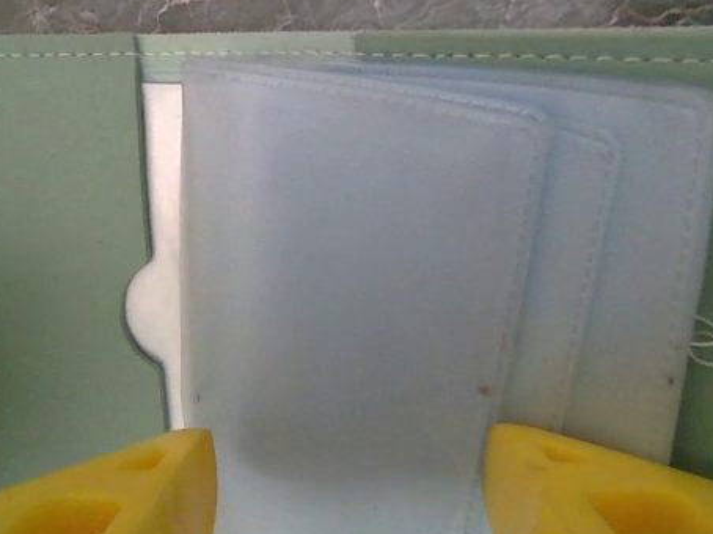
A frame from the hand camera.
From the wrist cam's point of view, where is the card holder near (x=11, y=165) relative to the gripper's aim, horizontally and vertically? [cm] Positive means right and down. -6.6, -3.0
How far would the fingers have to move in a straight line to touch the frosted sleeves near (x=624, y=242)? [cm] 5.0
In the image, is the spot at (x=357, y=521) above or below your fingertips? below
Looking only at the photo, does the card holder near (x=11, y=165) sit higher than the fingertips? yes
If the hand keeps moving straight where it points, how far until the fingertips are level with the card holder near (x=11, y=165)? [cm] 4.3
